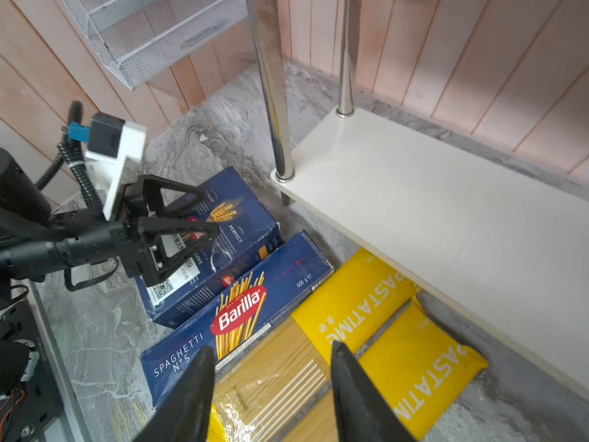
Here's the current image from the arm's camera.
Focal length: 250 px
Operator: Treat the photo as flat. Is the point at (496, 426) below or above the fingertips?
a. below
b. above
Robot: a. below
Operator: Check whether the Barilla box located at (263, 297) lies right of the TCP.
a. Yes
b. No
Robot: b. No
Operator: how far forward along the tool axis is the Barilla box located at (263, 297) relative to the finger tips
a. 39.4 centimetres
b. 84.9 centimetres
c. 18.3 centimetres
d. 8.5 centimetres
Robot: c. 18.3 centimetres
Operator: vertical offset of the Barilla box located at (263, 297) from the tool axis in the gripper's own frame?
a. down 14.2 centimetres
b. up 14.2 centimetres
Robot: a. down 14.2 centimetres
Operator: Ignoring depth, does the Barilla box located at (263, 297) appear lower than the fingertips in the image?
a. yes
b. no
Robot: b. no
